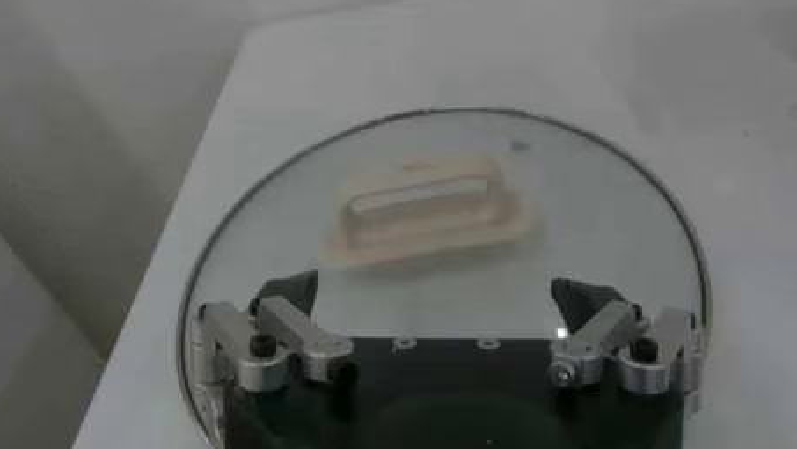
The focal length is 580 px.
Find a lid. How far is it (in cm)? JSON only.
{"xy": [451, 206], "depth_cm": 28.6}
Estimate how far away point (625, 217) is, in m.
0.32
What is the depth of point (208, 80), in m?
0.66
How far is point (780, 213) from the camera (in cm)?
30.9
